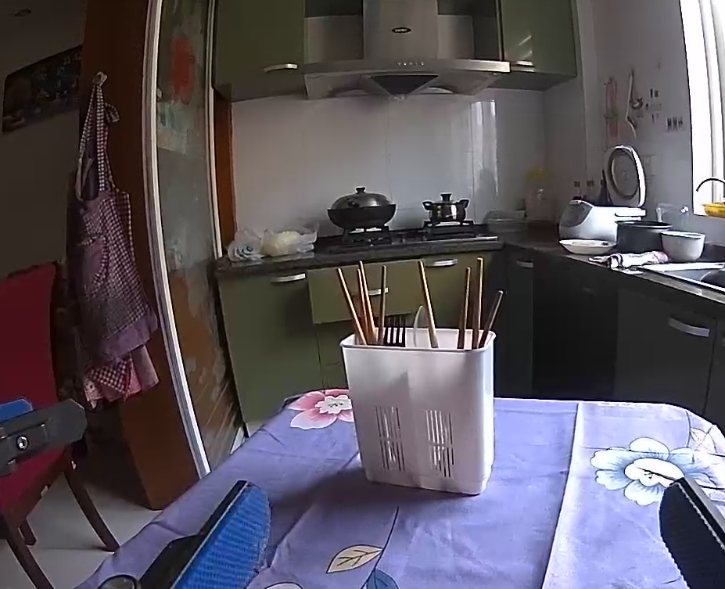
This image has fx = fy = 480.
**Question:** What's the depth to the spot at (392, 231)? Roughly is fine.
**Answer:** 2.4 metres.

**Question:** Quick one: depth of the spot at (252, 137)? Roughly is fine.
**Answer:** 2.4 metres.

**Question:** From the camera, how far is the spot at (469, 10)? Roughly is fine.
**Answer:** 2.3 metres.

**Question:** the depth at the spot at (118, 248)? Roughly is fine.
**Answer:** 1.4 metres.

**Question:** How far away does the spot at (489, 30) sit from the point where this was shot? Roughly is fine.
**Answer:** 2.2 metres.

